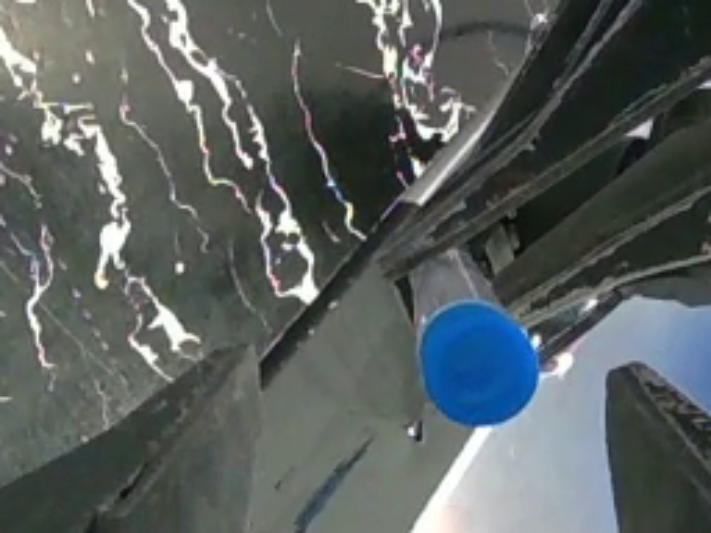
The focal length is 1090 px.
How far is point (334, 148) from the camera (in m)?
0.429
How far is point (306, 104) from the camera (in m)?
0.414
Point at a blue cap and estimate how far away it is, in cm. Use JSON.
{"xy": [481, 362], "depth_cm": 12.5}
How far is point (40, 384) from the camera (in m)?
0.326
